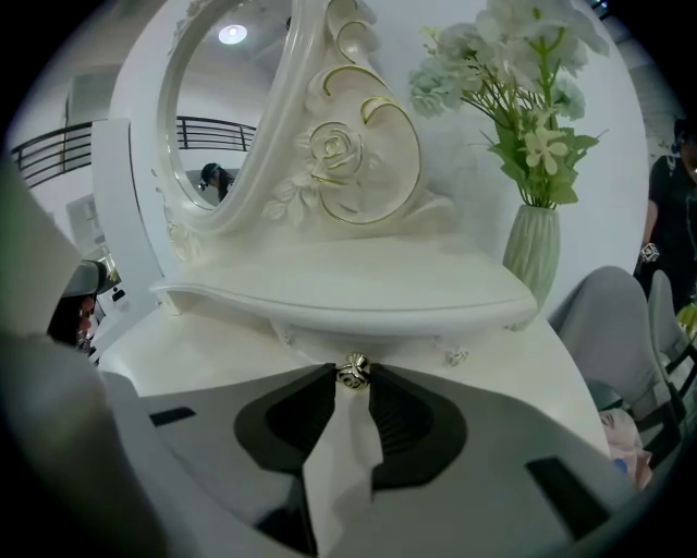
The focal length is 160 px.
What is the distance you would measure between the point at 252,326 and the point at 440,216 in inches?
11.05

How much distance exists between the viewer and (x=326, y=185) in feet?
0.534

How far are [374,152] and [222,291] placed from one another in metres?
0.189

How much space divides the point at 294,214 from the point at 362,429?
0.238 meters

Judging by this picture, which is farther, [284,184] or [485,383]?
[284,184]

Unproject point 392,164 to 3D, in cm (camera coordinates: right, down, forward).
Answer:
(4.0, -11.3, 13.8)

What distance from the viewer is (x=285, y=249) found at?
0.221m

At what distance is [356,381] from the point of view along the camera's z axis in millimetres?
102

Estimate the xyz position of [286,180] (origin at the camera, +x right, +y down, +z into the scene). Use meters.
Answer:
(-0.081, -0.127, 0.182)

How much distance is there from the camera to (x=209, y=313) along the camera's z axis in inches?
10.87

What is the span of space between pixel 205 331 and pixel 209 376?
119 millimetres

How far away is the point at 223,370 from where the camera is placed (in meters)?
0.154

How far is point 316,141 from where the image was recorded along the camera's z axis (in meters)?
0.140

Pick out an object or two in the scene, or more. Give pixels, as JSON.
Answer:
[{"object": "ribbed vase", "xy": [530, 256]}, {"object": "drawer", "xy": [398, 344]}]

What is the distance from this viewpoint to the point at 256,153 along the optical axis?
161 millimetres

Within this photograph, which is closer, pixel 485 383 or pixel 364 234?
pixel 485 383

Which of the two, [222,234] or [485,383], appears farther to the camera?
[222,234]

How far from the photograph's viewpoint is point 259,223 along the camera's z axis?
22.8cm
